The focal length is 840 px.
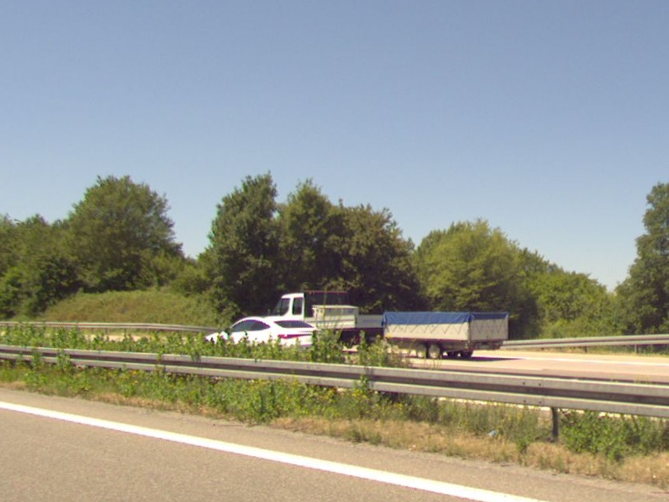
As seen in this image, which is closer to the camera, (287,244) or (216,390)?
(216,390)

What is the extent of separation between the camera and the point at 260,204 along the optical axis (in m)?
67.6

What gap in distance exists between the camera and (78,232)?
261 feet

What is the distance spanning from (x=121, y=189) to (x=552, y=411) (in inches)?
2953

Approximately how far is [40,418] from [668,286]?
5356cm

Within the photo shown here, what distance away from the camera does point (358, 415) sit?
10996 millimetres

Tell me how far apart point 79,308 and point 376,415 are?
6864 centimetres

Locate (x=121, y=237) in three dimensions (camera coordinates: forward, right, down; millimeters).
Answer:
(78833, -18318, -1110)

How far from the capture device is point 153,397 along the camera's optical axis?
14.2m

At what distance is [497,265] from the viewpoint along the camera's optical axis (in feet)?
224

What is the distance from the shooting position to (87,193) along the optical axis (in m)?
83.2

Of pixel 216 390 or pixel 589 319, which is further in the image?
pixel 589 319

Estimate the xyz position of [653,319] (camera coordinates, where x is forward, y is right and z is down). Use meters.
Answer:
(59.43, 23.51, 4.82)

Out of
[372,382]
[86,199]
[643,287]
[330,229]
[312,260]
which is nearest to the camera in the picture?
[372,382]

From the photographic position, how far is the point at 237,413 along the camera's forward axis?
11776mm

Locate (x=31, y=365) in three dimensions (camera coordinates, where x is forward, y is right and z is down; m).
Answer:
(19.27, -6.33, 2.41)

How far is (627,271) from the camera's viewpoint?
60.4 m

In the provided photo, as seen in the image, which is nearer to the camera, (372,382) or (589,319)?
(372,382)

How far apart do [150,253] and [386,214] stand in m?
21.7

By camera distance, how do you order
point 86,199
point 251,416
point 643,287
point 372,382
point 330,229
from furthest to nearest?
point 86,199 → point 330,229 → point 643,287 → point 251,416 → point 372,382

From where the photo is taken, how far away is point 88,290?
79.1 meters

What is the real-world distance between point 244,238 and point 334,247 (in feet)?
23.0

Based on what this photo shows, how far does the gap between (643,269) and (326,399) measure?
53739mm
